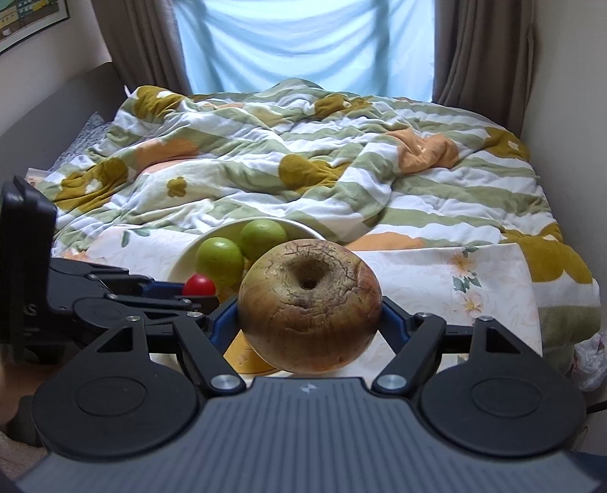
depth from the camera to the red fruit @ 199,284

~22.5cm

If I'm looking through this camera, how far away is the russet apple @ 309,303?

~10.8cm

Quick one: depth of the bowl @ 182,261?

~29.7cm

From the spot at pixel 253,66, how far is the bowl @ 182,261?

~132.1cm

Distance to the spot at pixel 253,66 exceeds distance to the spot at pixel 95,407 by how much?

~122.5cm

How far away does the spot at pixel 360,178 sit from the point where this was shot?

~60.9cm

